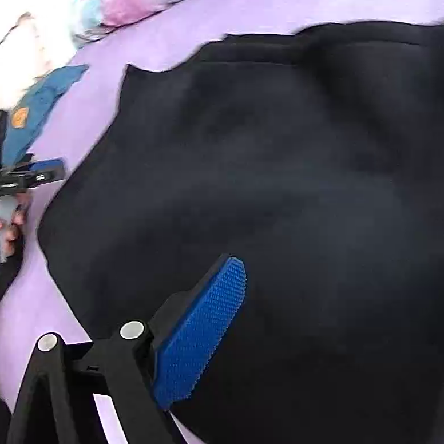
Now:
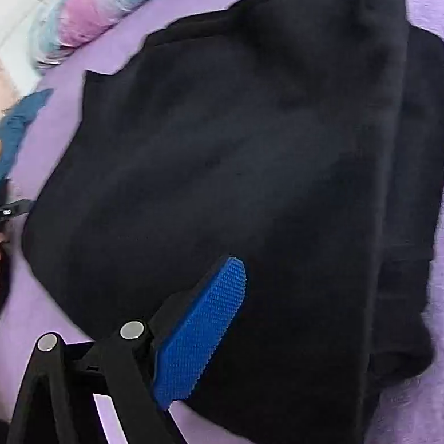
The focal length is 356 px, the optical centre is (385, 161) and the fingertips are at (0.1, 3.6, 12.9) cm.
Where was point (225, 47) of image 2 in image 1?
[291, 79]
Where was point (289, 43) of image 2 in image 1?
[367, 93]
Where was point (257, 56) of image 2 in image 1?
[328, 98]
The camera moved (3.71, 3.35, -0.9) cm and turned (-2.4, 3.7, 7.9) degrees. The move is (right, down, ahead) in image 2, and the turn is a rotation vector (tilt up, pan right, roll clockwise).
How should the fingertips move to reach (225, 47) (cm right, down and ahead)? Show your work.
Match in image 1: (291, 79)
Lens distortion: too large to triangulate
Estimated depth ~ 28.8 cm
Right of the camera ~ -14.6 cm
Down from the camera ~ -10.4 cm
From the fingertips = (right, down, depth) - fingertips = (-14.6, -10.4, 28.8) - (0.1, 3.6, 12.9) = (-14.7, -14.0, 15.9) cm
Would the fingertips close on that exact spot? no
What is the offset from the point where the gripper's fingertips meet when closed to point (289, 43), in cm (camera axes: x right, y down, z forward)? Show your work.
Match in image 1: (367, 93)
Lens distortion: too large to triangulate
Estimated depth ~ 24.4 cm
Right of the camera ~ -7.0 cm
Down from the camera ~ -8.7 cm
From the fingertips = (right, down, depth) - fingertips = (-7.0, -8.7, 24.4) - (0.1, 3.6, 12.9) = (-7.1, -12.3, 11.5) cm
Would the fingertips close on that exact spot? no
